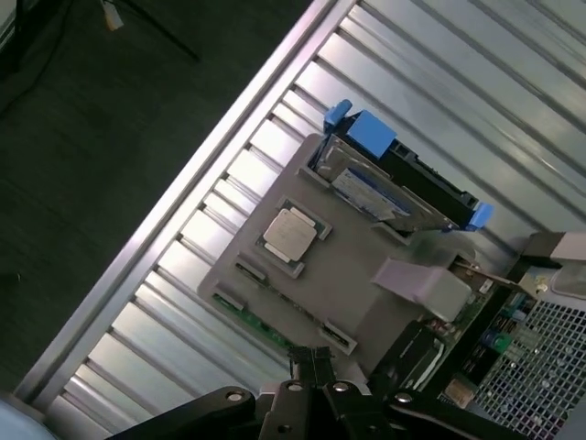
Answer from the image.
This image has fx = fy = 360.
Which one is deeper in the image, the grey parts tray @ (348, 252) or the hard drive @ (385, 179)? the grey parts tray
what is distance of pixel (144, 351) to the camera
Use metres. 0.373 m
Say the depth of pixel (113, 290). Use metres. 0.378 m
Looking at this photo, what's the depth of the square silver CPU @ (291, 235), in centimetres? 35.7 cm
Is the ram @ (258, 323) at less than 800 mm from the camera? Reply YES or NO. YES
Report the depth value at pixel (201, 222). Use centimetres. 37.8 cm
